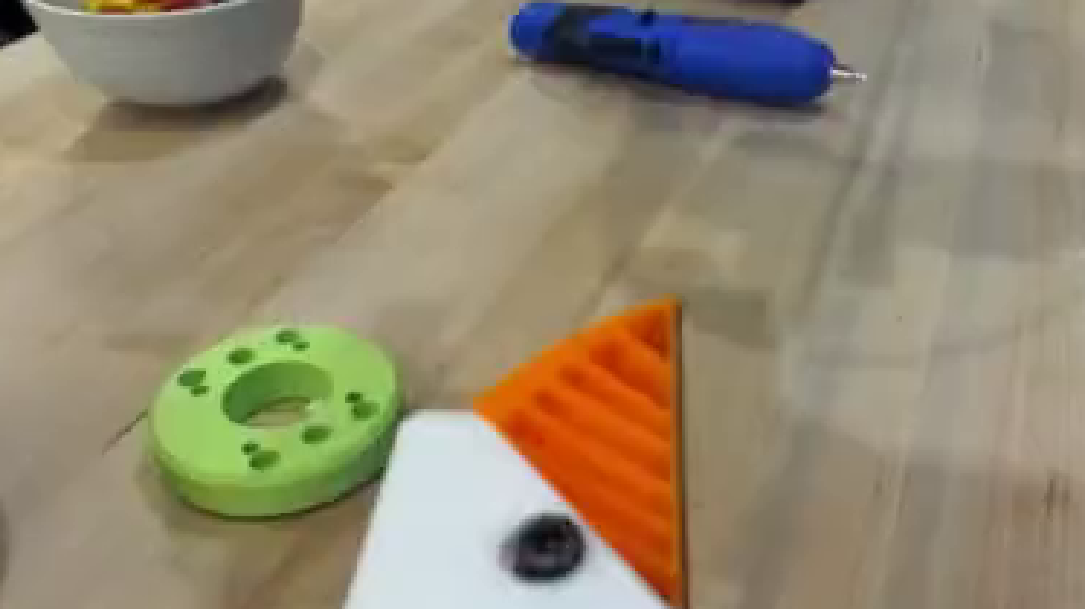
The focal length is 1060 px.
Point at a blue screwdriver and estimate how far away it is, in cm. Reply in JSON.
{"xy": [723, 59], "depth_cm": 62.9}
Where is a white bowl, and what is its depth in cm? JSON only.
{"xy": [181, 59], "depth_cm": 56.3}
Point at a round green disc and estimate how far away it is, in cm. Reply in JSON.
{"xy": [271, 416], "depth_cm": 40.3}
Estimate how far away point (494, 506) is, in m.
0.138
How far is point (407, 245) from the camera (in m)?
0.508
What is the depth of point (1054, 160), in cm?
60.8
